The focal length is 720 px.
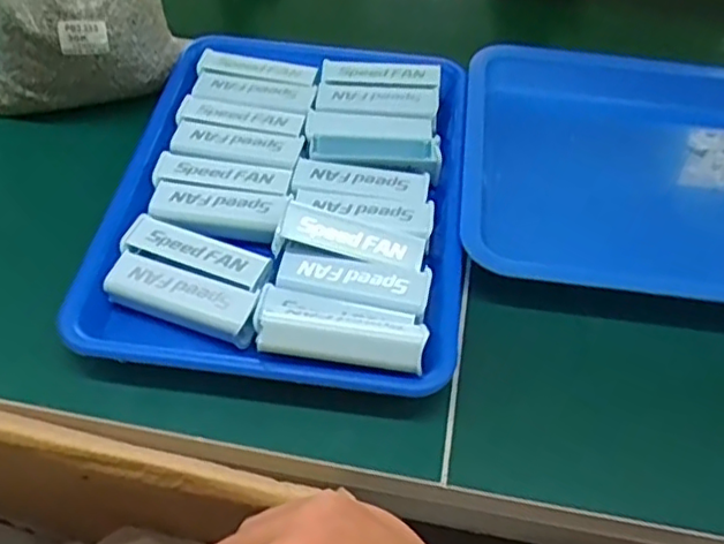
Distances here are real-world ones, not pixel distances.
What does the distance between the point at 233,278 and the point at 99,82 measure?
0.723 feet

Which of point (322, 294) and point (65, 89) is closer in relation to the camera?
point (322, 294)

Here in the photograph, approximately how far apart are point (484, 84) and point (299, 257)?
25.2 cm

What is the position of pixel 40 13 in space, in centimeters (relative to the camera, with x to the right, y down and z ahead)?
(-24.1, -19.5, 53.9)

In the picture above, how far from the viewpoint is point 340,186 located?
1.736 ft

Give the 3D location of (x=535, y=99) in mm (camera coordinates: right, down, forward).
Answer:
(154, -153, 637)

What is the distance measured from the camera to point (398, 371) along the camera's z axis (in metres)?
0.427

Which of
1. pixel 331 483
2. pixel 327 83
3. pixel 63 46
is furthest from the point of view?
pixel 327 83

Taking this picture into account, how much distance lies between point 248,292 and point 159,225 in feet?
0.294

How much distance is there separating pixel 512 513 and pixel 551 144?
0.364 m

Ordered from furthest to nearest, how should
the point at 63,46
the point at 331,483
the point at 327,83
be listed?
the point at 327,83 > the point at 63,46 > the point at 331,483

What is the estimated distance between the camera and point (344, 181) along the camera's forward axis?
533 mm

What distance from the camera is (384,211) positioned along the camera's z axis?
514 millimetres

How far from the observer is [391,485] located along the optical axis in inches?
16.86

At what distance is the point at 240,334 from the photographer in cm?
46.3

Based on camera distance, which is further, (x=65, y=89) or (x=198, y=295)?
(x=65, y=89)

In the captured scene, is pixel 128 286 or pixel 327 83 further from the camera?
pixel 327 83

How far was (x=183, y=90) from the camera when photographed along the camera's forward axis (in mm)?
598

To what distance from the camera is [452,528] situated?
46.0cm

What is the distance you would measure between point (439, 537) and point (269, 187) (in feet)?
0.899

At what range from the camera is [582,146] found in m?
0.654

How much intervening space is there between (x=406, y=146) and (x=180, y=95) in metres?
0.194

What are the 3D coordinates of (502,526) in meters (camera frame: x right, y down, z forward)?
(0.086, 0.156, 0.440)
